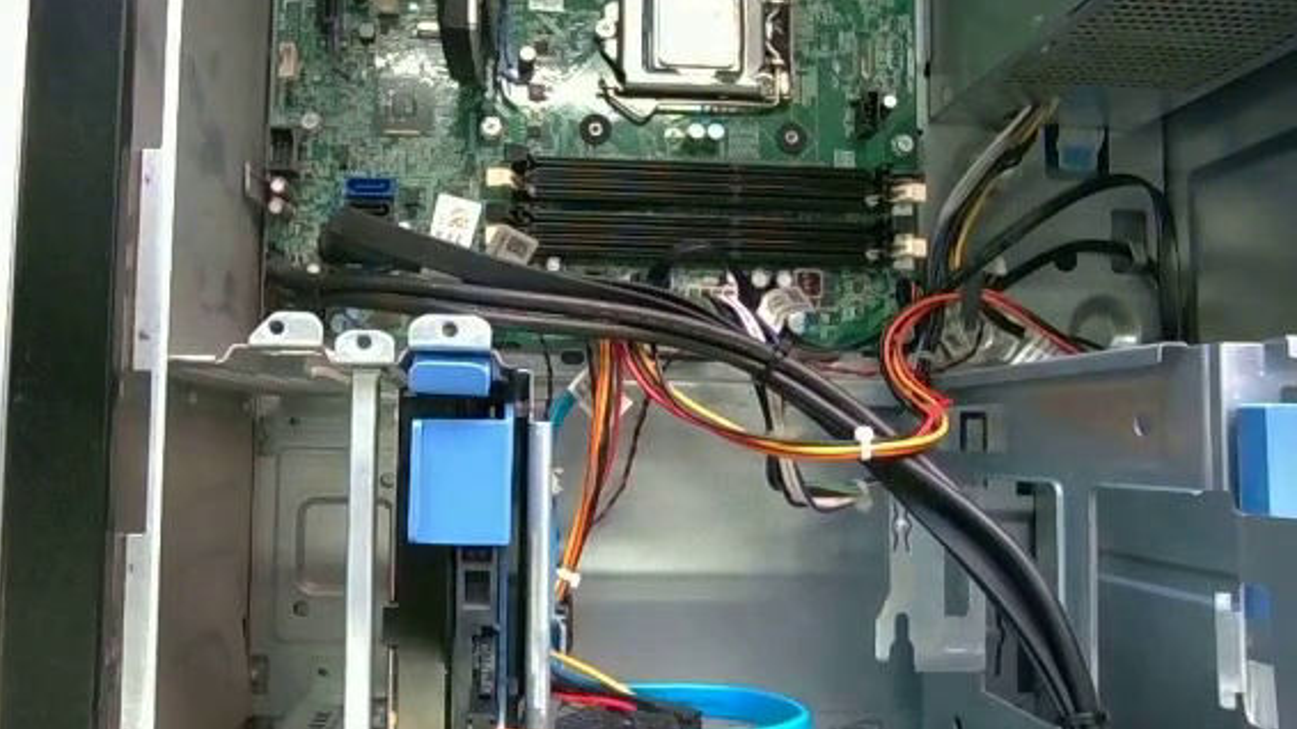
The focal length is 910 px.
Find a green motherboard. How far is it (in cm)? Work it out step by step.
Position in the image: (376, 129)
Edges: (273, 48), (915, 48)
Span in pixels = 915 - 273 = 642 px
Actual span ≈ 24.3 cm
Distance from the camera = focal length × actual span / span in pixels = 910 × 24.3 / 642 = 34.4 cm
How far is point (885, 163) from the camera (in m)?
0.33
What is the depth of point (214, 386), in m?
0.27
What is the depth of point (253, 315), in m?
0.31
